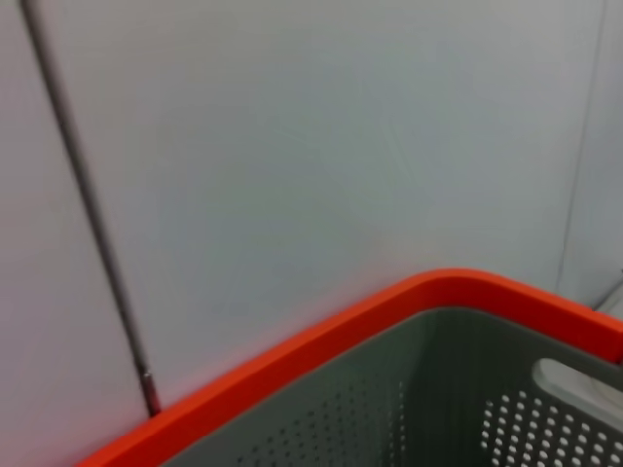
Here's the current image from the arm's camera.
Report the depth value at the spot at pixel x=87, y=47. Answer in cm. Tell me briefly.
21.1 centimeters from the camera.
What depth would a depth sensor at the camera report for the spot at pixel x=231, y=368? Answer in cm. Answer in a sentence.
That's 31.5 centimeters.
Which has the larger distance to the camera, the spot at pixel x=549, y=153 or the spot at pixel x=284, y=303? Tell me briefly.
Probably the spot at pixel x=549, y=153.
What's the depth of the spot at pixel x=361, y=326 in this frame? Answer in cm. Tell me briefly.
Around 35.1 centimeters.
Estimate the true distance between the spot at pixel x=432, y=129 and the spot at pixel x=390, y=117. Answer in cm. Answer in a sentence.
That's roughly 4.1 centimeters.
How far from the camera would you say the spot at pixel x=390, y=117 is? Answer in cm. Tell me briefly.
32.7 centimeters or so.
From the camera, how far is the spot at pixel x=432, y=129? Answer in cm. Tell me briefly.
Looks like 35.5 centimeters.
